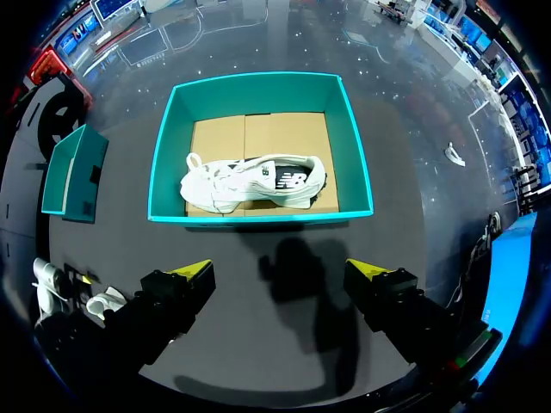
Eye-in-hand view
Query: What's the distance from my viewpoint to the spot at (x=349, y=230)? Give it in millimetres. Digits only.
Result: 391
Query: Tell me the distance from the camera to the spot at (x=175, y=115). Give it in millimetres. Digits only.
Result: 322
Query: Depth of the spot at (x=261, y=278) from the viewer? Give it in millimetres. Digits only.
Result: 364
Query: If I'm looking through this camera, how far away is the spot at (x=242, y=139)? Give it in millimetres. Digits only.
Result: 424
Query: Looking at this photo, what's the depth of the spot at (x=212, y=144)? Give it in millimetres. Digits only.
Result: 419
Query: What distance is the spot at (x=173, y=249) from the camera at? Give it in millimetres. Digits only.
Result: 370
